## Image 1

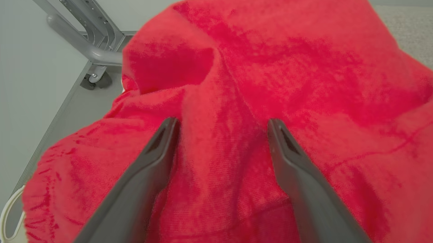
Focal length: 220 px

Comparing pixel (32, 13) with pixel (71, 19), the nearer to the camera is pixel (32, 13).
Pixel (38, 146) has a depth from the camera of 0.62m.
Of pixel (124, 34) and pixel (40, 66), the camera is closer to pixel (40, 66).
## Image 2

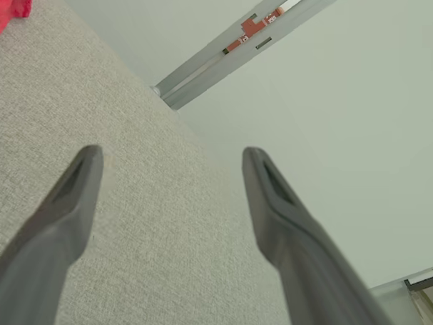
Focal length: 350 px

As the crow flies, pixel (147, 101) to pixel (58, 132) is 0.17m.
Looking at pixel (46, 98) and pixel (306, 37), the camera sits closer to pixel (46, 98).
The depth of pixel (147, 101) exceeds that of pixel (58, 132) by 0.16m.
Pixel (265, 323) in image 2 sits 0.37m from the camera.
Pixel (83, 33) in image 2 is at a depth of 0.37m.
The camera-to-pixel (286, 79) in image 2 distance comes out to 0.77m.
